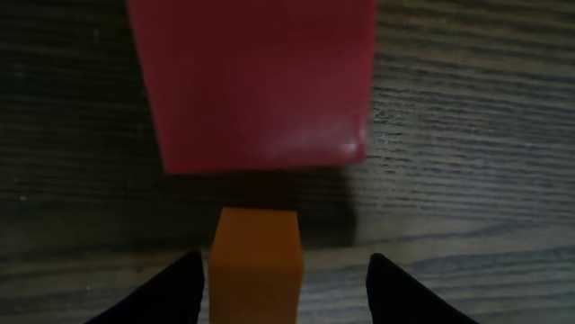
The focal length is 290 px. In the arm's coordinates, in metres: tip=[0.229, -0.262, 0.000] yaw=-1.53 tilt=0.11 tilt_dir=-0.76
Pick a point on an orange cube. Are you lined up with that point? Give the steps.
Orange cube: pixel (254, 261)
Going straight down, the gripper lands at: (282, 270)
Gap right in the picture ≈ -0.008 m
Gap up in the picture ≈ 0.014 m
Picture right, in the arm's axes = (cos(yaw), sin(yaw)) = (cos(-1.53), sin(-1.53)) = (0.041, -0.999)
Picture up, in the arm's axes = (-sin(yaw), cos(yaw)) = (0.999, 0.041)
Move = gap right * picture right + gap up * picture up = -0.008 * (0.041, -0.999) + 0.014 * (0.999, 0.041) = (0.014, 0.009) m
Goal = tip + move = (0.229, -0.262) + (0.014, 0.009) = (0.243, -0.253) m
Distance to move = sqrt(0.014^2 + 0.009^2) = 0.017 m
Lined up (within 0.02 m)? 0.017 < 0.02, so yes
